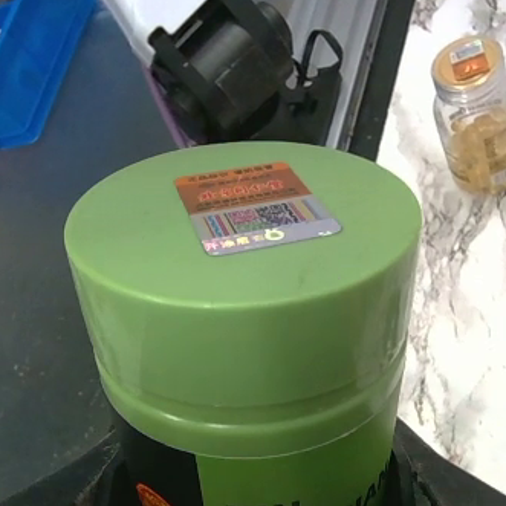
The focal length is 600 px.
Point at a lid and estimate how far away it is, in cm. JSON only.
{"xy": [246, 321], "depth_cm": 6.6}
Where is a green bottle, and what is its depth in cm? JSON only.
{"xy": [243, 271], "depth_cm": 7.0}
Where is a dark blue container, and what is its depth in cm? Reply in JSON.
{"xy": [2, 112], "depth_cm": 62.6}
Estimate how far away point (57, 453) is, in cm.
46.3
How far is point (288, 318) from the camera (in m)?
0.067
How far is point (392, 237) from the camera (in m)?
0.075
